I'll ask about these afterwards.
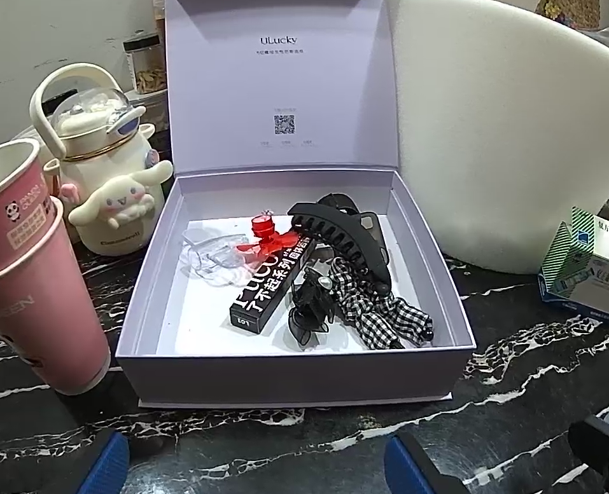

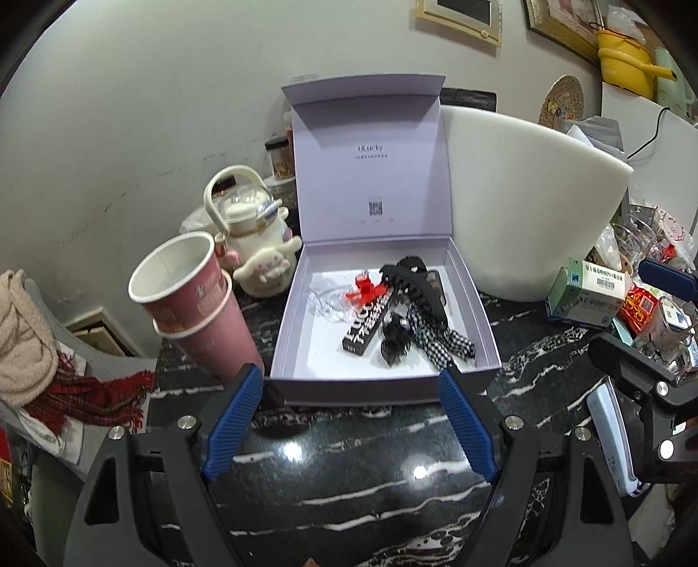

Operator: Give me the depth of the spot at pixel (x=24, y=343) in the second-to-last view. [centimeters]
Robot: About 18.9 centimetres from the camera.
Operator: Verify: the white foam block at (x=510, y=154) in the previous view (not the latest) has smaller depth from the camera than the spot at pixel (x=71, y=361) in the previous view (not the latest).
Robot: No.
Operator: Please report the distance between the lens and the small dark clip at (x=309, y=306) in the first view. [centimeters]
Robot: Depth: 27.5 centimetres.
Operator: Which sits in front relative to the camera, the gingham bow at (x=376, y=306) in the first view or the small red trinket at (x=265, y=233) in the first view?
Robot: It looks like the gingham bow is nearer.
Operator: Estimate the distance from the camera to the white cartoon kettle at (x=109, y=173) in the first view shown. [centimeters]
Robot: I'd estimate 30.3 centimetres.
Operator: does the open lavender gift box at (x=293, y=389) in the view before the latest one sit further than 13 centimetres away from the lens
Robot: Yes.
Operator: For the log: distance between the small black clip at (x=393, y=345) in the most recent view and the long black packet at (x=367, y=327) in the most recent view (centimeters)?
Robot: I get 4.1 centimetres.
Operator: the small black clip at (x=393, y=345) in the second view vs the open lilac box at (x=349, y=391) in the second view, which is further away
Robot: The small black clip sits farther back.
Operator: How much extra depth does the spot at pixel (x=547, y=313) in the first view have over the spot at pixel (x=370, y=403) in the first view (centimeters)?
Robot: The spot at pixel (x=547, y=313) in the first view is farther by 7.5 centimetres.
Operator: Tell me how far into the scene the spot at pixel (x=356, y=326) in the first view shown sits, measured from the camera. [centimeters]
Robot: About 29.1 centimetres from the camera.
